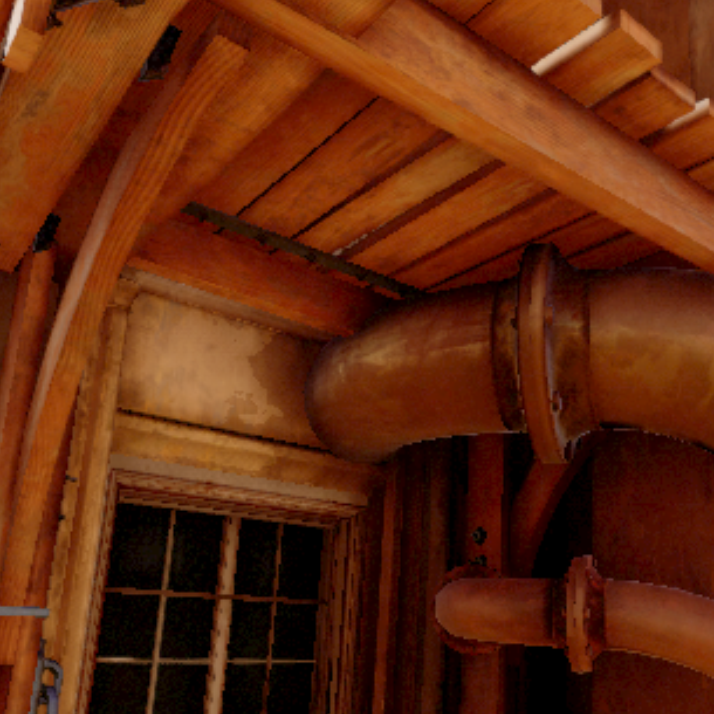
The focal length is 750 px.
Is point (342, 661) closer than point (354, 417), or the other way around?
point (354, 417)

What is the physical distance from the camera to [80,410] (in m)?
2.55

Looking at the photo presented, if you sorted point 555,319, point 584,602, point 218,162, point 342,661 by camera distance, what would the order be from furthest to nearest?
point 342,661
point 555,319
point 218,162
point 584,602

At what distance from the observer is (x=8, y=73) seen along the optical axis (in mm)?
1446

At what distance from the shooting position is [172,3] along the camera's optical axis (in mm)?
1214

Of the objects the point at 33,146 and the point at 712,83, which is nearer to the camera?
the point at 33,146

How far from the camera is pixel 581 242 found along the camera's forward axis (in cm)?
236

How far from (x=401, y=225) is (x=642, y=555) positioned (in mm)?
1451

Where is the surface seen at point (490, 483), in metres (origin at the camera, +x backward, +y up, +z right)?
(-3.08, -0.54, 0.57)

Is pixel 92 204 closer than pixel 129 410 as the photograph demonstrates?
Yes

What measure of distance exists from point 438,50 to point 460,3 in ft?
0.34

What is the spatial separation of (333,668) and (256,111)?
2.44m

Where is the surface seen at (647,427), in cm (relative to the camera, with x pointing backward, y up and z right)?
(-226, -23, 90)

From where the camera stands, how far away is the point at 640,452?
273 centimetres

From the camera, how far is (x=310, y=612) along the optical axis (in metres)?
3.24

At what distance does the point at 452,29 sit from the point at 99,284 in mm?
953

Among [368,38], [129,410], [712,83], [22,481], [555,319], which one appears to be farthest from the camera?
[129,410]

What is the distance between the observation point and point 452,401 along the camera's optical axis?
2424 mm

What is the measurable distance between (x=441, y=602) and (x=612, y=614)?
493 mm

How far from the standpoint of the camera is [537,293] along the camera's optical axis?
7.21ft

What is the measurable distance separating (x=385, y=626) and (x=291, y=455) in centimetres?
83

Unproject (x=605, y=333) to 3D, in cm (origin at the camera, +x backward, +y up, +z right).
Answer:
(-219, 6, 73)

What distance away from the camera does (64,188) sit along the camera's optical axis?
1786 millimetres
